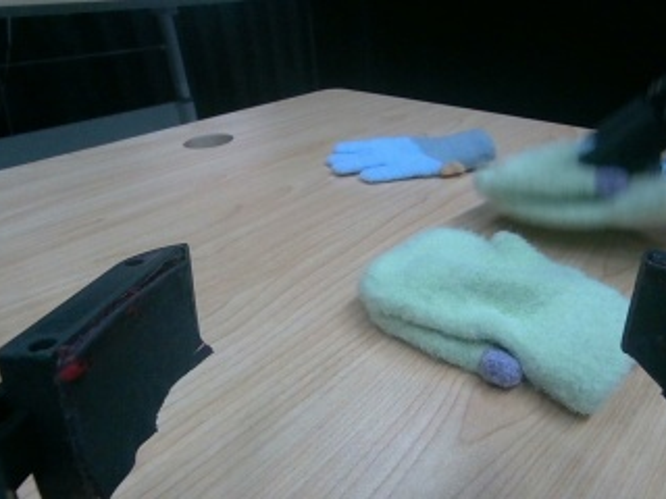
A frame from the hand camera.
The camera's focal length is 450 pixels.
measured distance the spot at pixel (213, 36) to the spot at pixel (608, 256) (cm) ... 184.1
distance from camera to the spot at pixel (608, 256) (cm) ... 23.3
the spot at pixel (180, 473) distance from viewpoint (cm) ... 14.8
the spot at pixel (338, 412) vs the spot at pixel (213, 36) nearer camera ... spot at pixel (338, 412)
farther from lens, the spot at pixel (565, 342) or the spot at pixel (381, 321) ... spot at pixel (381, 321)
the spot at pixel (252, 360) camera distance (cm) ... 18.9
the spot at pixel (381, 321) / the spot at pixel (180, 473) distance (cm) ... 9.1
